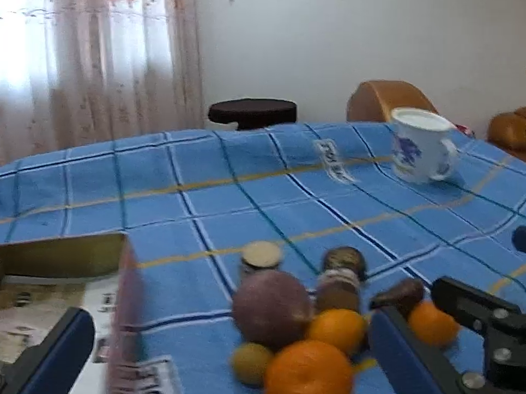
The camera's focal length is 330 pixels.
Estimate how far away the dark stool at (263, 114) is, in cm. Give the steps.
True size ≈ 57.8 cm
Endpoints: (208, 114), (296, 114)
Size in the image = 296 − 208 = 88 px
Depth = focal length × true size ÷ size in the image = 330 × 57.8 ÷ 88 = 216.8 cm
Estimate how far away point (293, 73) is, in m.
2.361
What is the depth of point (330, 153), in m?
0.487
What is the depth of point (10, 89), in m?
0.990
